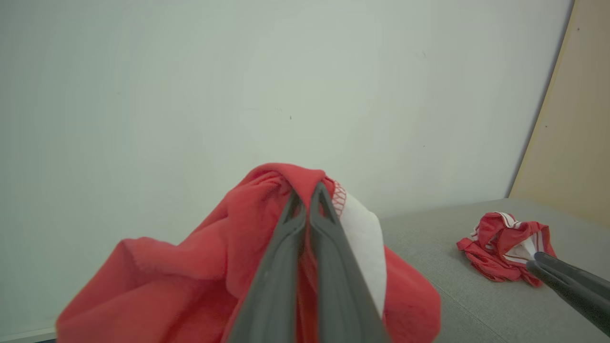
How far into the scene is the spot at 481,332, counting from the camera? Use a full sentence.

The photo places the spot at 481,332 at a depth of 38.0 cm.

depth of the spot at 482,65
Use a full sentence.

The spot at 482,65 lies at roughly 81.9 cm from the camera.

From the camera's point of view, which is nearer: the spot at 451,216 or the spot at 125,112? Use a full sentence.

Comparing the spot at 451,216 and the spot at 125,112, the smaller distance from the camera belongs to the spot at 125,112.

